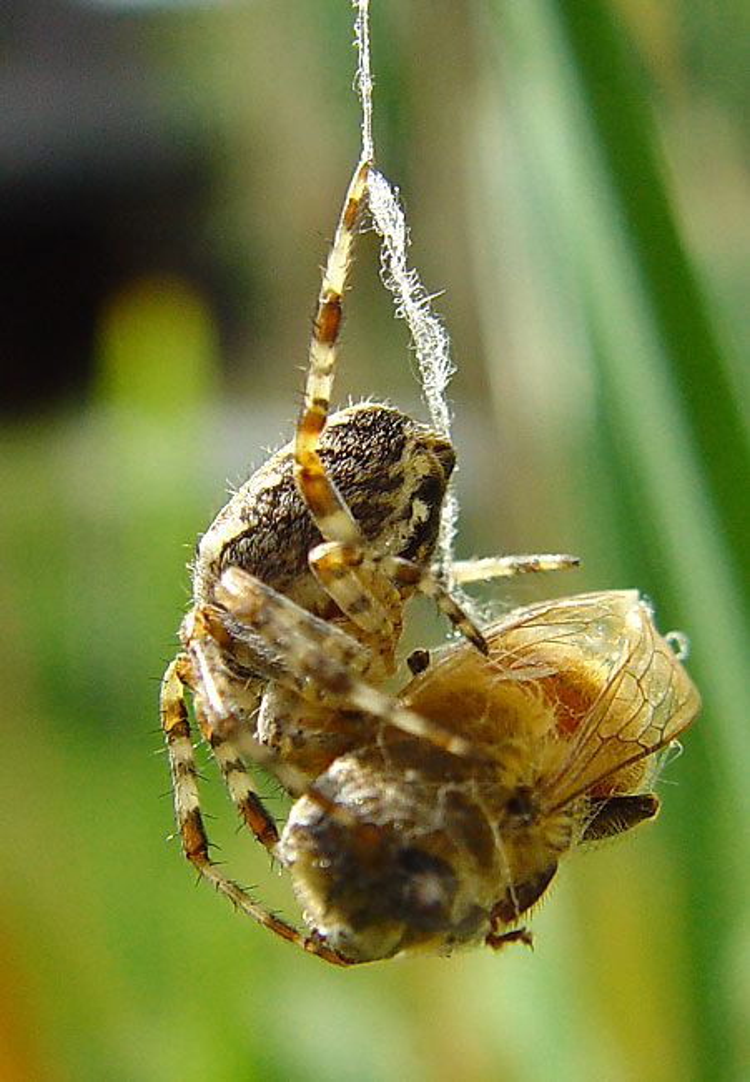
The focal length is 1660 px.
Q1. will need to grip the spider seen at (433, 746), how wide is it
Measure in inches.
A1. Maybe 0.6 inches.

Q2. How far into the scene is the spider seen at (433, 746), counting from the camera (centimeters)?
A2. The spider seen at (433, 746) sits about 4.5 centimeters away.

